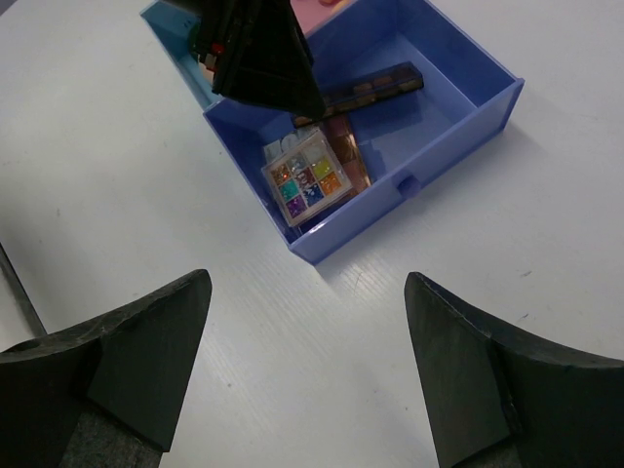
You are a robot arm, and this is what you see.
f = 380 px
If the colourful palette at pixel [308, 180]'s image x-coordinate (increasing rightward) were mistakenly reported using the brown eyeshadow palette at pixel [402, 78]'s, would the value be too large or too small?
too large
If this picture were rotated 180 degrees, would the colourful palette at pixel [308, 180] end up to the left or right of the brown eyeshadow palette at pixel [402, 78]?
right
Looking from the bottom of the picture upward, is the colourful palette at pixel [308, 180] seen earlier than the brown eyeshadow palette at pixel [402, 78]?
yes
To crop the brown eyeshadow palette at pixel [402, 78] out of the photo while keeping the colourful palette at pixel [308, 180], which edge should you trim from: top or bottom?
top
